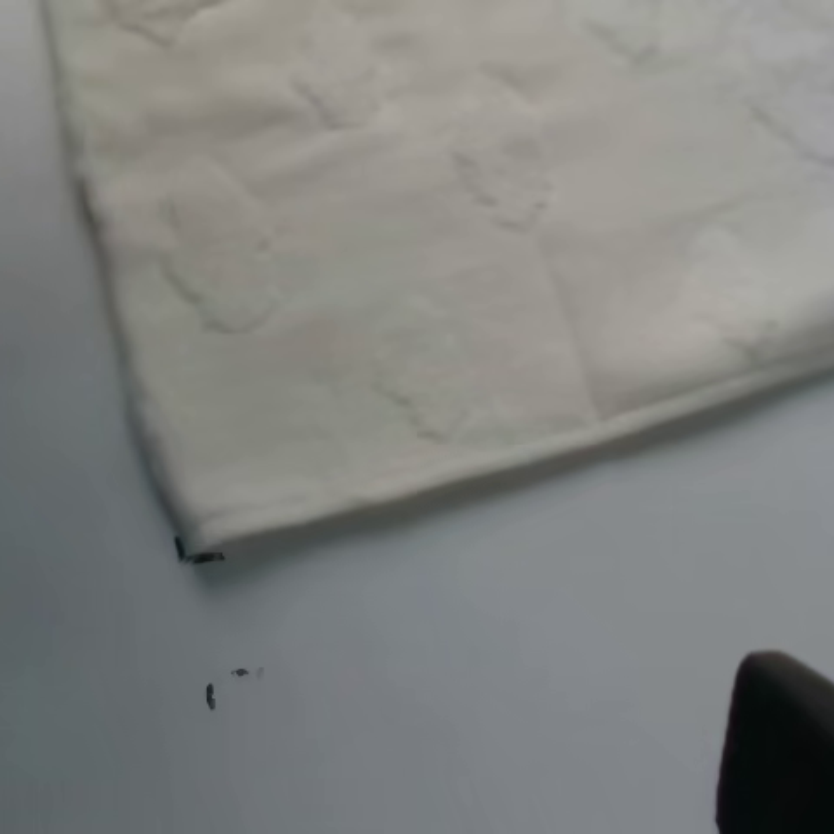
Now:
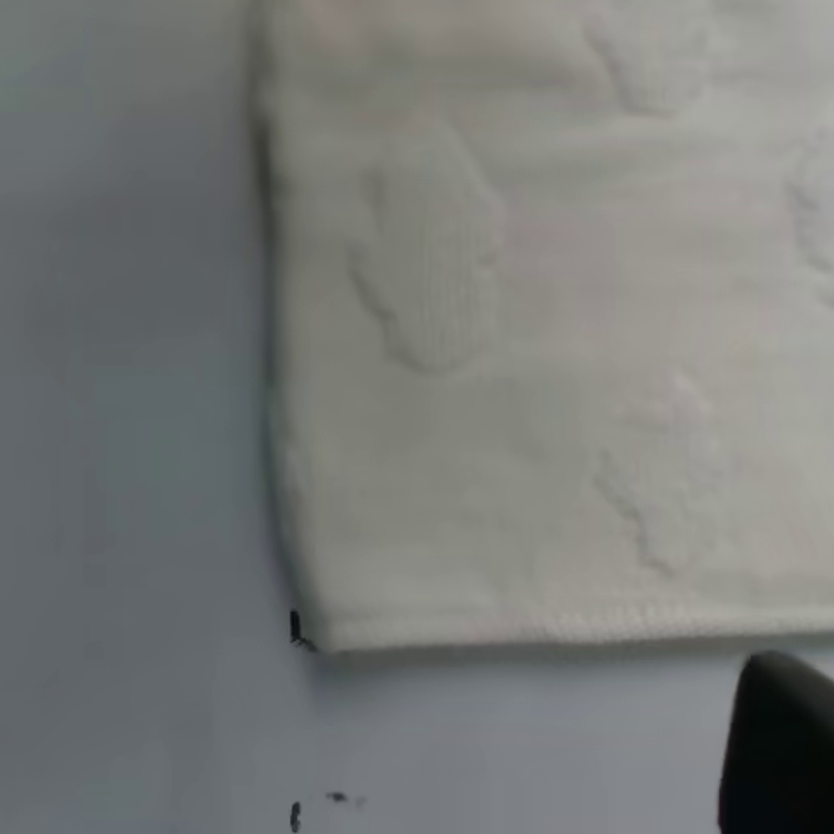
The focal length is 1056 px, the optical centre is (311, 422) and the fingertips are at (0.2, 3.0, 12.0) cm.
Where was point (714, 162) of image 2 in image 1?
[399, 149]
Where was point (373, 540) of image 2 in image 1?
[219, 457]
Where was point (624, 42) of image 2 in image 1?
[318, 83]
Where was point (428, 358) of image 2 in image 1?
[234, 323]
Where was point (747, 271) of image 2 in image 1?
[439, 216]
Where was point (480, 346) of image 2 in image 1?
[270, 307]
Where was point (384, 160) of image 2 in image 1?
[173, 192]
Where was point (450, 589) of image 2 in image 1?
[285, 483]
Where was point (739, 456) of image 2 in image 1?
[469, 345]
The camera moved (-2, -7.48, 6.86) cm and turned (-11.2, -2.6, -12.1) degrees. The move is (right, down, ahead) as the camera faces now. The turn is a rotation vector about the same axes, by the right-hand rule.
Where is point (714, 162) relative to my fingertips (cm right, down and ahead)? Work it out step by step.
Match in image 1: (399, 149)
Lens distortion: small
Corrected for the turn = (399, 149) rotated by (11.2, 2.6, 12.1) degrees = (538, -54)
Parallax in y = -54 - 162 = -216 px
Pixels from centre = -54 - 422 = -476 px
Depth = (focal length × move down - pixels from centre × move ahead) / parallax = (1056 × (-7.48) - (-476) × 6.86) / (-216) = (-7898.88 - (-3265.36)) / (-216) = -4633.52 / (-216) = 21.5 cm
Right of the camera = (x - centre x) × depth / focal length = (714 - 311) × 21.5 / 1056 = 8.2 cm
Down from the camera = (y - centre y) × depth / focal length = (162 - 422) × 21.5 / 1056 = -5.3 cm
Offset = (right, down, depth) - fingertips = (8.2, -5.3, 21.5) - (0.2, 3.0, 12.0) = (8.0, -8.3, 9.5) cm
Would closing now pinch that exact spot? no
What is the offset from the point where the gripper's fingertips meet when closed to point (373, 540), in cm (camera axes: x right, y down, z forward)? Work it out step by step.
Match in image 1: (219, 457)
Lens distortion: small
Corrected for the turn = (219, 457) rotated by (11.2, 2.6, 12.1) degrees = (283, 235)
Parallax in y = 235 - 540 = -305 px
Pixels from centre = 235 - 422 = -187 px
Depth = (focal length × move down - pixels from centre × move ahead) / parallax = (1056 × (-7.48) - (-187) × 6.86) / (-305) = (-7898.88 - (-1282.82)) / (-305) = -6616.06 / (-305) = 21.7 cm
Right of the camera = (x - centre x) × depth / focal length = (373 - 311) × 21.7 / 1056 = 1.3 cm
Down from the camera = (y - centre y) × depth / focal length = (540 - 422) × 21.7 / 1056 = 2.4 cm
Offset = (right, down, depth) - fingertips = (1.3, 2.4, 21.7) - (0.2, 3.0, 12.0) = (1.1, -0.6, 9.7) cm
Would closing now pinch that exact spot? no
